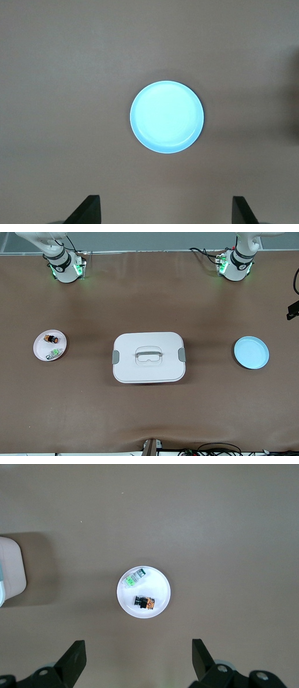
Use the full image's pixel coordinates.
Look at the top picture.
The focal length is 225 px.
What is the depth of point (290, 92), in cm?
56.4
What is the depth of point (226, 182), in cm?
61.9
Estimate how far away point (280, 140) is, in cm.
59.2
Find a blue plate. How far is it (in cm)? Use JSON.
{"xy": [167, 118], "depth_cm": 57.9}
